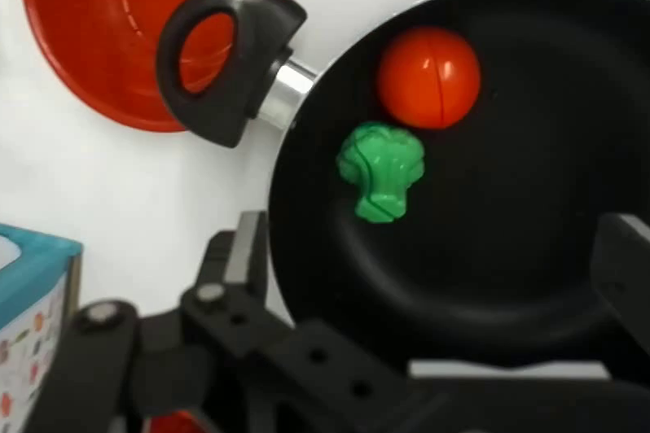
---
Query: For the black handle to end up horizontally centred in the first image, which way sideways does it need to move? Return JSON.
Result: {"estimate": "right"}
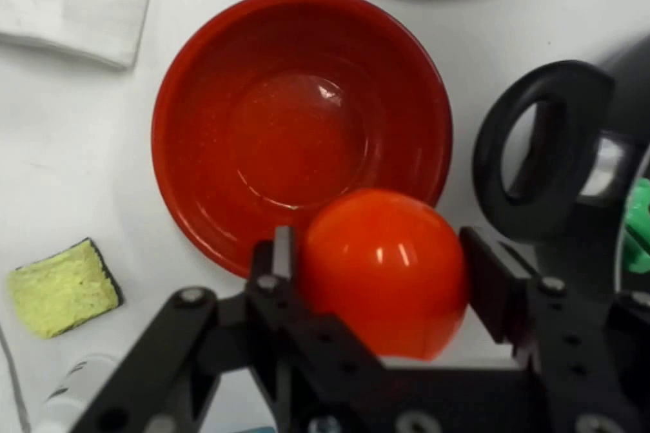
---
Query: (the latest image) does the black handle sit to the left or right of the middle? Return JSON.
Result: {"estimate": "right"}
